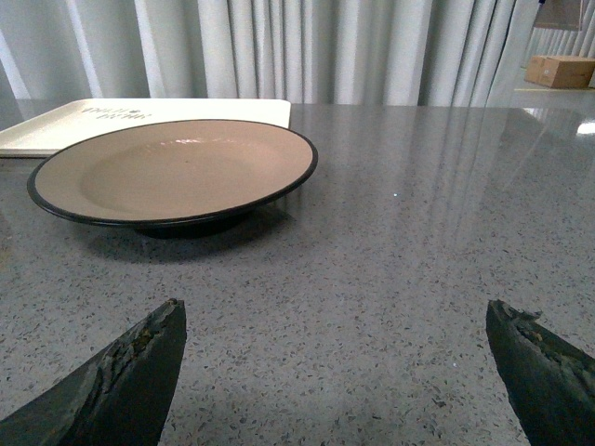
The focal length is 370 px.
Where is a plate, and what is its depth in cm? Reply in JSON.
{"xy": [182, 172], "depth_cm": 35.4}
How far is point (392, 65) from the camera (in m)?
0.675
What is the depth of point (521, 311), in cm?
22.1
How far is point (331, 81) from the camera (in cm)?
69.9
